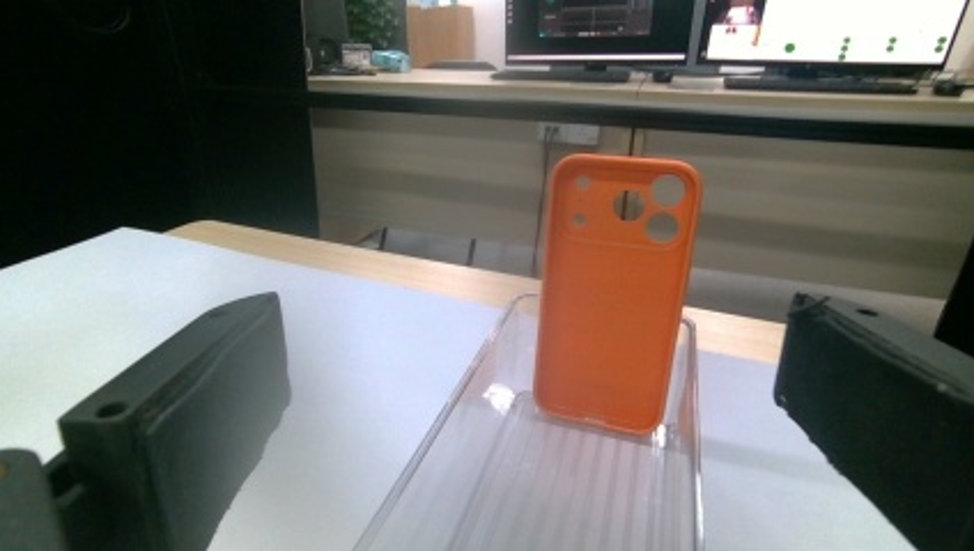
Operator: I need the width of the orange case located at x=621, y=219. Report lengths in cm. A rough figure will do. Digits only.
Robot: 7
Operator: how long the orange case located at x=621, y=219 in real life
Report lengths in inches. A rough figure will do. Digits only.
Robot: 6
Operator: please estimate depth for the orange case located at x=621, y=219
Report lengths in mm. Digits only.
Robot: 264
